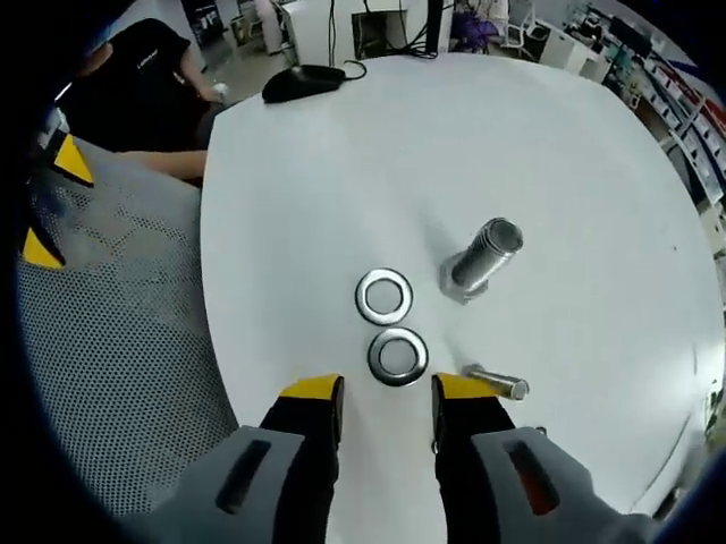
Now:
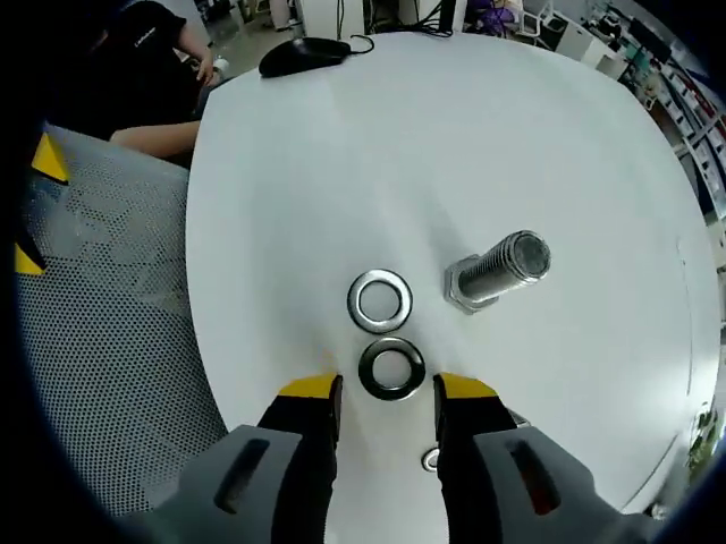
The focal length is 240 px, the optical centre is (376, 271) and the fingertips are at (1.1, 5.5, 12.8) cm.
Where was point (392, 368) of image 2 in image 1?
[398, 355]
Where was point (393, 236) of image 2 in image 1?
[392, 240]
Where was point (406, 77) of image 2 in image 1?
[397, 98]
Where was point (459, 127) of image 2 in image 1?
[447, 141]
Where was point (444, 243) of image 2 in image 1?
[437, 242]
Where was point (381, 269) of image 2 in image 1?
[384, 268]
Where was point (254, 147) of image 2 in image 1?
[263, 167]
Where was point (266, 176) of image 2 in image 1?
[275, 192]
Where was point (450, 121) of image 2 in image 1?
[439, 136]
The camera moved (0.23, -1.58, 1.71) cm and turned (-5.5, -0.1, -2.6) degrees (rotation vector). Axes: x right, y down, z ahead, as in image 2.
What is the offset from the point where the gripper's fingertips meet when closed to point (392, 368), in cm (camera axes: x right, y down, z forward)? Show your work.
Match in image 1: (398, 355)
Lens distortion: small
Without the rotation = (398, 355) rotated by (5.5, 0.1, 2.6) degrees = (395, 331)
Parallax in y = 331 - 368 = -37 px
Pixels from centre = 331 - 271 = 60 px
Depth = (focal length * move down - pixels from centre * move ahead) / parallax = (240 * (-1.58) - 60 * 1.71) / (-37) = (-379.2 - 102.6) / (-37) = -481.8 / (-37) = 13.0 cm
Right of the camera: about 0.9 cm
Down from the camera: about 5.6 cm
Offset = (right, down, depth) - fingertips = (0.9, 5.6, 13.0) - (1.1, 5.5, 12.8) = (-0.2, 0.1, 0.2) cm
If I closed now, would that point be between the fingertips? yes
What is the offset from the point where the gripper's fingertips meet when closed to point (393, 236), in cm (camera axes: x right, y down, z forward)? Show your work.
Match in image 1: (392, 240)
Lens distortion: small
Without the rotation = (392, 240) rotated by (5.5, 0.1, 2.6) degrees = (395, 217)
Parallax in y = 217 - 236 = -19 px
Pixels from centre = 217 - 271 = -54 px
Depth = (focal length * move down - pixels from centre * move ahead) / parallax = (240 * (-1.58) - (-54) * 1.71) / (-19) = (-379.2 - (-92.34)) / (-19) = -286.86 / (-19) = 15.1 cm
Right of the camera = (x - centre x) * depth / focal length = (393 - 376) * 15.1 / 240 = 1.1 cm
Down from the camera = (y - centre y) * depth / focal length = (236 - 271) * 15.1 / 240 = -2.2 cm
Offset = (right, down, depth) - fingertips = (1.1, -2.2, 15.1) - (1.1, 5.5, 12.8) = (0.0, -7.7, 2.3) cm
If I closed now, would that point be between the fingertips? no
